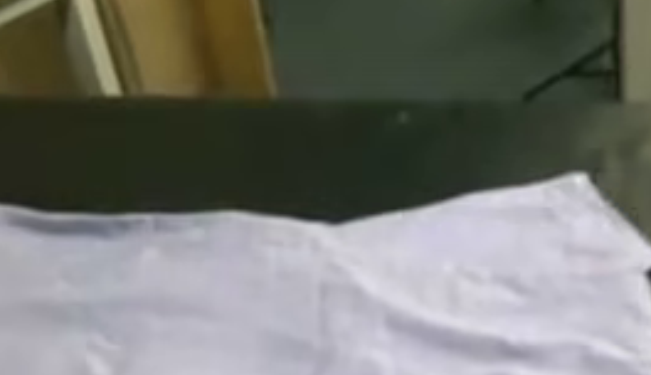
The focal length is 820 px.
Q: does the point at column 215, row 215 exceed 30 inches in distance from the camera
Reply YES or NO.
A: NO
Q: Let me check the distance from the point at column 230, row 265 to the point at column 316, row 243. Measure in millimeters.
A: around 46 millimeters
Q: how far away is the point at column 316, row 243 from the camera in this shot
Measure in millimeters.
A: around 432 millimeters
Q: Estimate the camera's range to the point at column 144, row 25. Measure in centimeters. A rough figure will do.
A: around 232 centimeters
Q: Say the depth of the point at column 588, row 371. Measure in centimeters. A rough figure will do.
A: around 32 centimeters
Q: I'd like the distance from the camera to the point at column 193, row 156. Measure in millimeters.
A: around 558 millimeters
